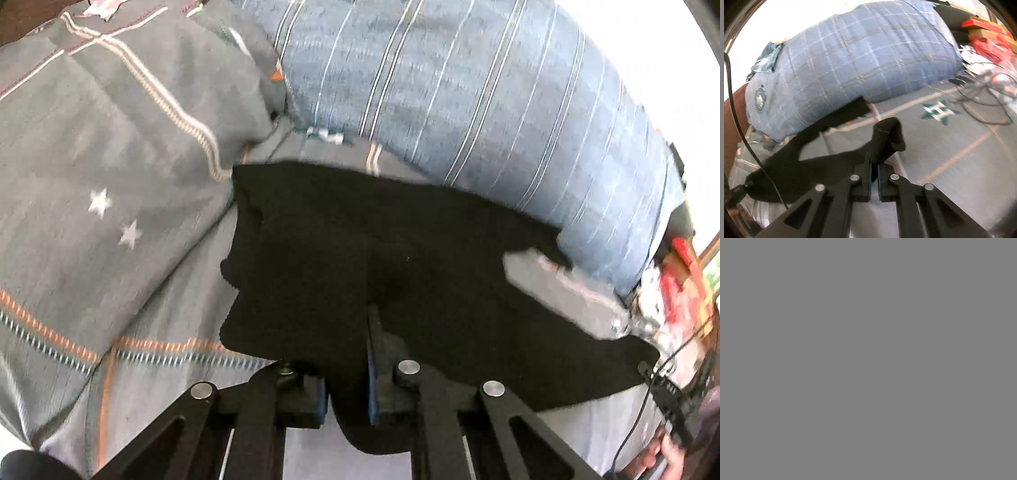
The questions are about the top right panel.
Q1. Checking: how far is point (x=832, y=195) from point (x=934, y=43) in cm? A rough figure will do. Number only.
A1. 56

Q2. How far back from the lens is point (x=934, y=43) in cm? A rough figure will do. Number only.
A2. 33

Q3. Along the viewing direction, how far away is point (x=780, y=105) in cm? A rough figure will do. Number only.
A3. 39

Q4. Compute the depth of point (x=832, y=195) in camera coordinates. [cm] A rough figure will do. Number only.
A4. 6

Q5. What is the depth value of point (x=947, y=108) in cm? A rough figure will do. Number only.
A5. 25

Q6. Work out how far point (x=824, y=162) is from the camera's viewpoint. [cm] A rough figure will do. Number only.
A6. 25

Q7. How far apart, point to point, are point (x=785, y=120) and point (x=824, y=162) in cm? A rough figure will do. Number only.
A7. 35

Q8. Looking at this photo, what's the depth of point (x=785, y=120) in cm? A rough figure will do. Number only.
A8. 42

